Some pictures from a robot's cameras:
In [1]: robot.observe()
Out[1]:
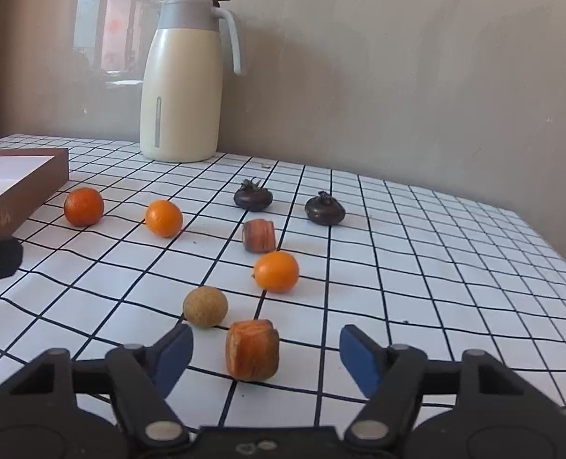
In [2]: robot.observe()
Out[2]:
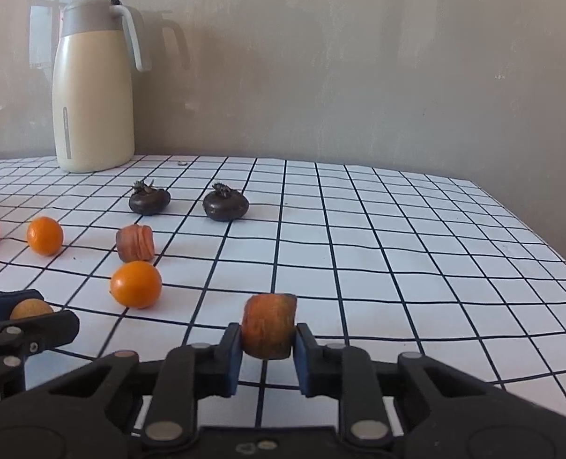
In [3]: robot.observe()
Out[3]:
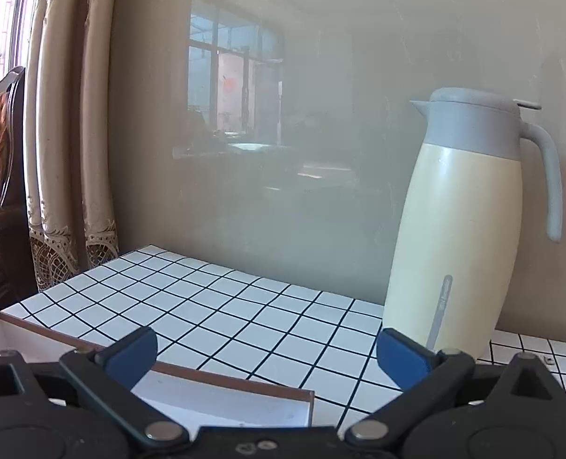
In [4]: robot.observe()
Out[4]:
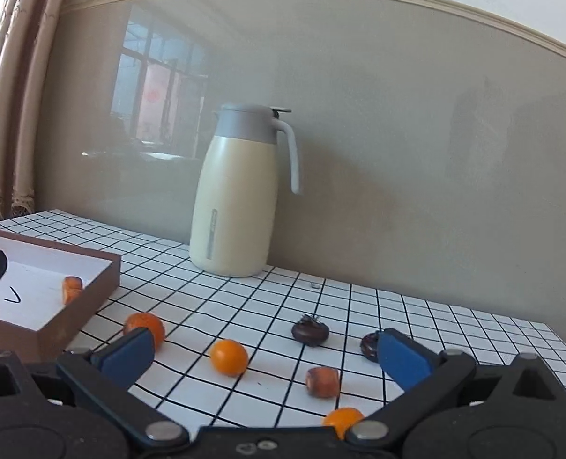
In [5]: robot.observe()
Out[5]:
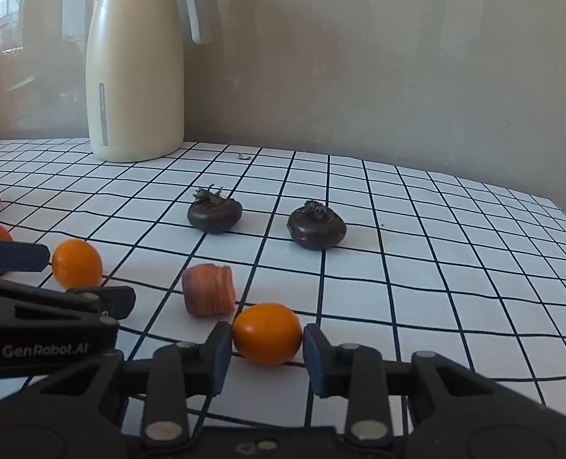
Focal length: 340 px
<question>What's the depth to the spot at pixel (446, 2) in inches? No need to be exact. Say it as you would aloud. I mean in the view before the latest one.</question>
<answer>twenty inches</answer>
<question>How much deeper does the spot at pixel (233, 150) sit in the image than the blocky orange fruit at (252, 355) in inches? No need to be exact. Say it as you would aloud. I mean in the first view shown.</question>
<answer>nineteen inches</answer>
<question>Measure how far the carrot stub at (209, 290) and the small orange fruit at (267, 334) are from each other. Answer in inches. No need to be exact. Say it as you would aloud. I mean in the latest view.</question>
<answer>two inches</answer>
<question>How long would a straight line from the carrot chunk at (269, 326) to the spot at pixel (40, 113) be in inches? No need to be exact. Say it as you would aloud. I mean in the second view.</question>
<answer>twenty-seven inches</answer>
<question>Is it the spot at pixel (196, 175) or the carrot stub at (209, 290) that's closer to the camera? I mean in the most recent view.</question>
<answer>the carrot stub at (209, 290)</answer>
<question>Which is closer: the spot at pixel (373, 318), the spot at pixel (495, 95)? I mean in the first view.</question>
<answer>the spot at pixel (373, 318)</answer>
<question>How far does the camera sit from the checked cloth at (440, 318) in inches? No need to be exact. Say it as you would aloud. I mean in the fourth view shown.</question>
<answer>twenty inches</answer>
